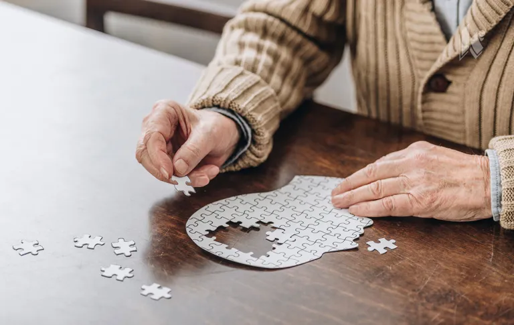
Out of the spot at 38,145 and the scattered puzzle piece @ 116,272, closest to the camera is the scattered puzzle piece @ 116,272.
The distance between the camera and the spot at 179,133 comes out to 1.18 m.
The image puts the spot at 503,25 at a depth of 1.22 m.
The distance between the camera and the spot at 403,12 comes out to 1.34 m.
